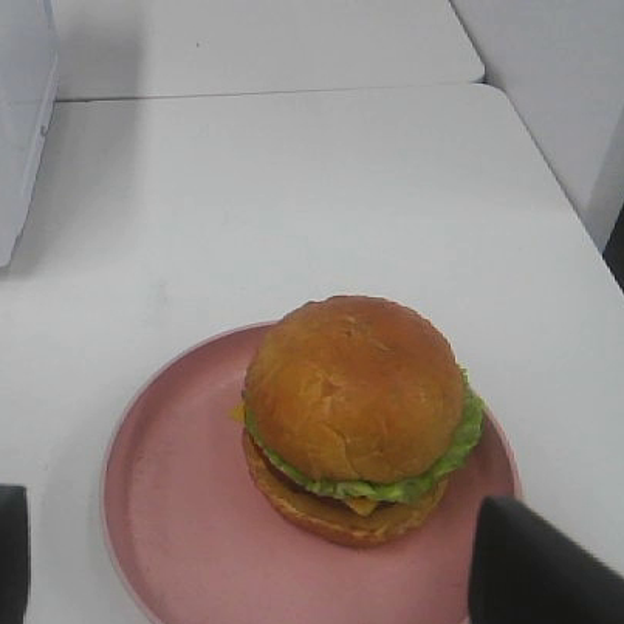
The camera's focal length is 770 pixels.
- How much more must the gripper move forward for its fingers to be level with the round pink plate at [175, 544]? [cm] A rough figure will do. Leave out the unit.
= 20
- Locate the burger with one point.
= [360, 412]
